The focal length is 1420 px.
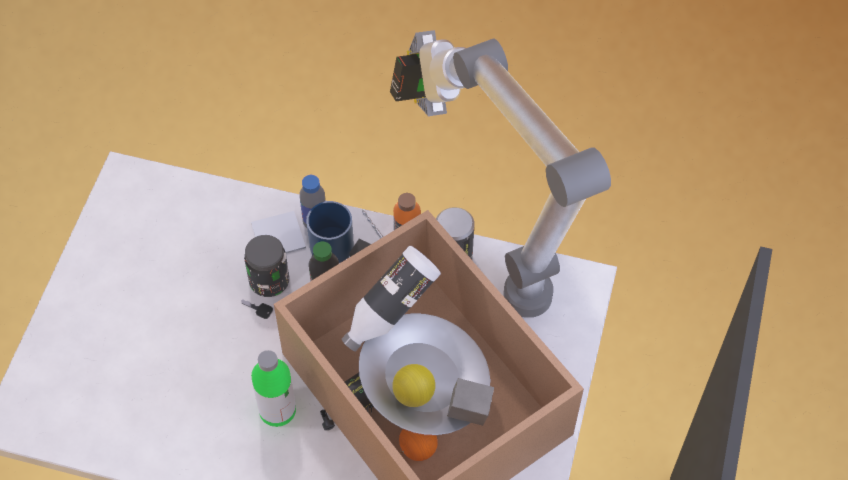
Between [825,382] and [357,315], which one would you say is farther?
[825,382]

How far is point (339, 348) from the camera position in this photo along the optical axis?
2.37 meters

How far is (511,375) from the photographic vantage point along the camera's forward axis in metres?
2.35

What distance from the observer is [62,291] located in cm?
243.3

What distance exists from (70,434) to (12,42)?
1.80 meters

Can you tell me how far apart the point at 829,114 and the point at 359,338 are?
191.6 centimetres

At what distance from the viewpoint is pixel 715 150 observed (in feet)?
11.85

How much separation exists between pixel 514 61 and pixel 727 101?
0.56 meters

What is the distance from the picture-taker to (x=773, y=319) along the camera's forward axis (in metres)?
3.35

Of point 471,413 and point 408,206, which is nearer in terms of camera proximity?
point 471,413

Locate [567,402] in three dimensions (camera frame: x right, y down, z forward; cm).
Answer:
(21.7, 24.6, 215.0)

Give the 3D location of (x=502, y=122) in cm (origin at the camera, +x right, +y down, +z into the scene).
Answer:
(20.2, -30.3, 365.7)

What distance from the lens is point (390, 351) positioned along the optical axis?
2254 mm

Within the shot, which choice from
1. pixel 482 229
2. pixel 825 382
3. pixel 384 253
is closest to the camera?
pixel 384 253

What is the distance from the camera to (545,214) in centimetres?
210.2

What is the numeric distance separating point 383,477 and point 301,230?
0.51 m

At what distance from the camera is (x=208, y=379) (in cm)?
234.6
